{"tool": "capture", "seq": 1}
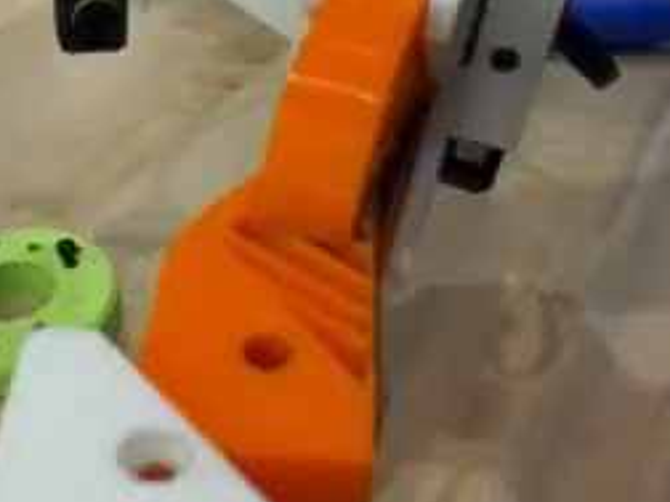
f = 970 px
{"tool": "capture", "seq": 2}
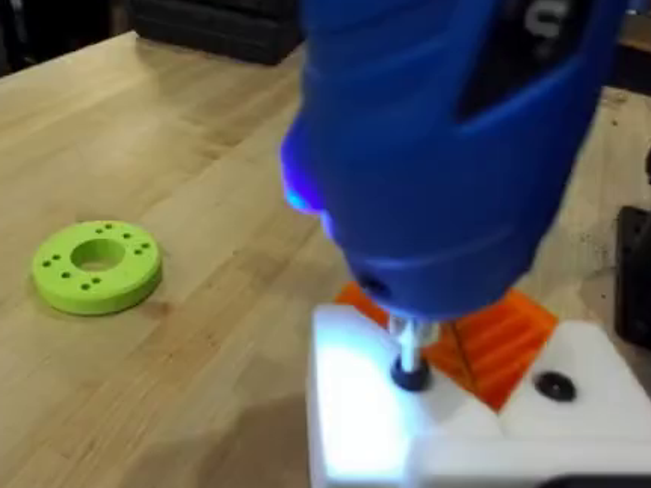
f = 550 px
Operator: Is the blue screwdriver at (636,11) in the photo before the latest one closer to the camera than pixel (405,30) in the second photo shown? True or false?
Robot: false
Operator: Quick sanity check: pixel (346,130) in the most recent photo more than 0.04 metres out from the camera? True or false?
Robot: true
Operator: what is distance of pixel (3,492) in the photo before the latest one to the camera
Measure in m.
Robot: 0.108 metres
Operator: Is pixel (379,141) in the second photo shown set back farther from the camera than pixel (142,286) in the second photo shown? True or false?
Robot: false
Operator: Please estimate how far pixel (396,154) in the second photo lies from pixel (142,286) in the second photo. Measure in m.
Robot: 0.318 metres
